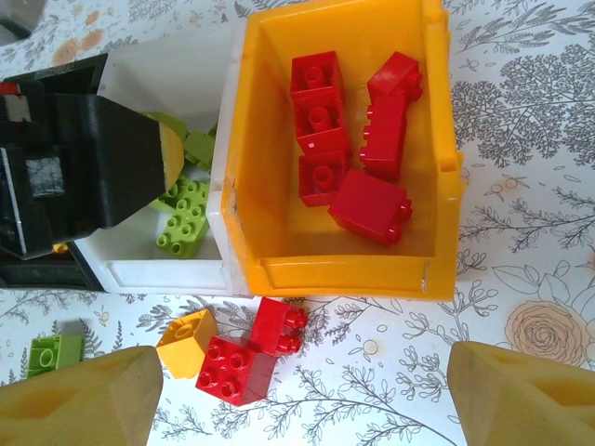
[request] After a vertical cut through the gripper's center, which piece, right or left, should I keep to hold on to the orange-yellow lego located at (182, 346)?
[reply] left
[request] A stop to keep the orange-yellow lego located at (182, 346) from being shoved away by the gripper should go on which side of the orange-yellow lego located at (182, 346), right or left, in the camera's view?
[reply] left
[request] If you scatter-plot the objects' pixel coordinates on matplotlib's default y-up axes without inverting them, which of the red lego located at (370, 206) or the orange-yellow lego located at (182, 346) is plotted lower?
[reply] the red lego
